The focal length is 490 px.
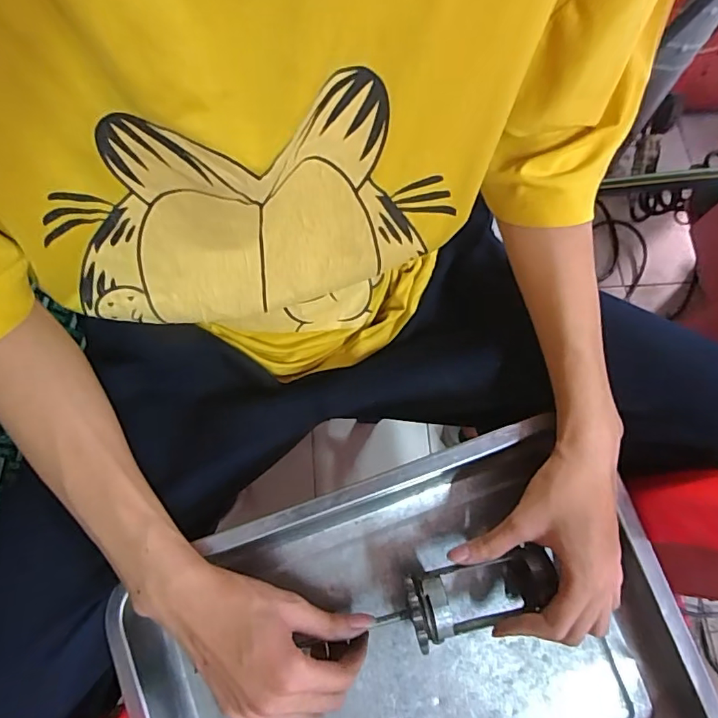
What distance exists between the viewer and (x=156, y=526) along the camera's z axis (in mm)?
315

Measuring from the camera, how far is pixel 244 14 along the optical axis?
223 millimetres

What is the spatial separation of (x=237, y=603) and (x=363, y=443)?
1.746ft

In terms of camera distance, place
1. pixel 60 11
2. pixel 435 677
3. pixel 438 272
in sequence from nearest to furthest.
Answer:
pixel 60 11 → pixel 435 677 → pixel 438 272

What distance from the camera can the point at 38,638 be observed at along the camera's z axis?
290mm

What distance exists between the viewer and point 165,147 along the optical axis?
0.266 m

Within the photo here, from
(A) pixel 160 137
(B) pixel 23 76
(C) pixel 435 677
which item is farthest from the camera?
(C) pixel 435 677

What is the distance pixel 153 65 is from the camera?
218 mm

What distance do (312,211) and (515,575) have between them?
32.1 centimetres

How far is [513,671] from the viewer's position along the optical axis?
37.1 cm

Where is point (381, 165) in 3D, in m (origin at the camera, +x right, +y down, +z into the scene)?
(0.014, -0.118, 0.317)

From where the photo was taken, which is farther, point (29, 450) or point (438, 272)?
point (438, 272)

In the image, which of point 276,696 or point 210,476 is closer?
point 276,696

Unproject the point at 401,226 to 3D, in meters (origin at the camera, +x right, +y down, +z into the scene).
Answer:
(0.029, -0.090, 0.352)

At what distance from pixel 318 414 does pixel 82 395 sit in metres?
0.190

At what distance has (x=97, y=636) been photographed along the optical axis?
319 millimetres

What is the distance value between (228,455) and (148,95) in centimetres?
26.9

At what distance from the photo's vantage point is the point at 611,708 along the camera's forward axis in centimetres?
36.3

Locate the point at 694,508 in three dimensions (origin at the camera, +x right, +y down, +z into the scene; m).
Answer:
(0.231, 0.104, 0.332)

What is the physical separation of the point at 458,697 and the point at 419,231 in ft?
1.174

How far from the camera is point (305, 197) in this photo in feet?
1.122

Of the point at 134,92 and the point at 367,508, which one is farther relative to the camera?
the point at 367,508

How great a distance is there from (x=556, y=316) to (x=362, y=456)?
52.8 centimetres
